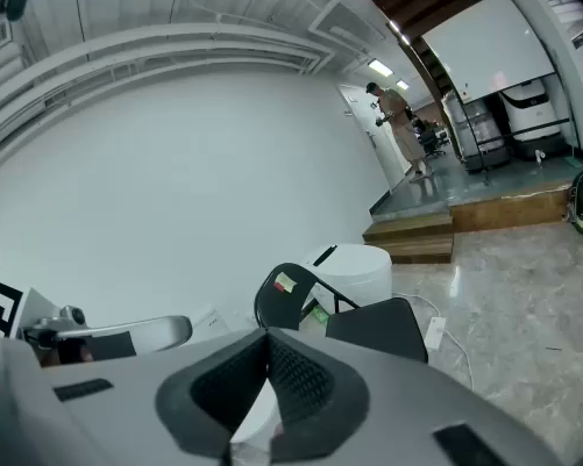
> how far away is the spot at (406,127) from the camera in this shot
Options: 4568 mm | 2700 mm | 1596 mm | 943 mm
2700 mm
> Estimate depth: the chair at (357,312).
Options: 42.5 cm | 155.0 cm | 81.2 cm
81.2 cm
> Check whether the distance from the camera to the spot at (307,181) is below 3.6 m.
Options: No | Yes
Yes
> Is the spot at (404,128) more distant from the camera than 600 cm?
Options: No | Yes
No
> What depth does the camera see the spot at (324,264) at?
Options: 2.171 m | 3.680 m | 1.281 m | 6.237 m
1.281 m
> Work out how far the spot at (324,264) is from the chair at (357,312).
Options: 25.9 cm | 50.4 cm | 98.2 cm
50.4 cm
